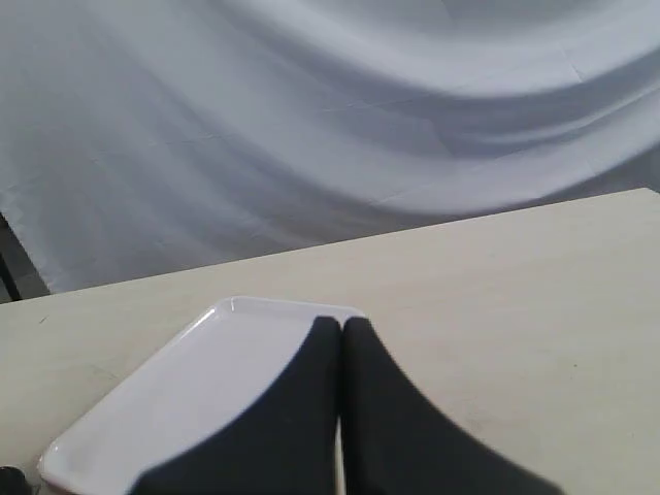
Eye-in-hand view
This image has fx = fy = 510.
What is the distance between the tray at pixel <176, 392> and the spot at pixel <249, 29>, measured point to point? Answer in mm. 506 millimetres
Give me the depth of the tray at pixel <176, 392>. Answer in mm. 471 millimetres
How far off is the spot at pixel <440, 231> from whoever took this picture? Answer in mm. 699 millimetres
The spot at pixel <249, 29> vs the spot at pixel <33, 399>, which is nearer the lens? the spot at pixel <33, 399>
camera to the spot at pixel <116, 117> distance pls
Answer in mm. 768 millimetres
Could you work out the distance between the spot at pixel <500, 467> and the spot at pixel <440, 231>? Answer in mm. 652 millimetres
